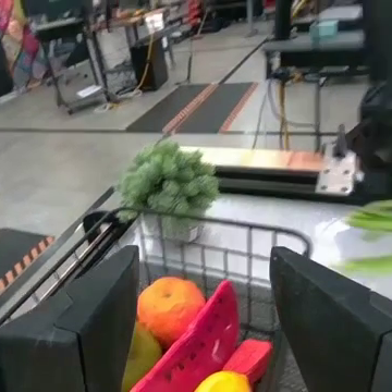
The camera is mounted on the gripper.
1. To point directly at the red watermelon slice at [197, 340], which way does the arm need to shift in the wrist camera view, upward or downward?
Down.
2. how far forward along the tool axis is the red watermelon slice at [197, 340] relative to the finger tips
Approx. 15.8 centimeters.
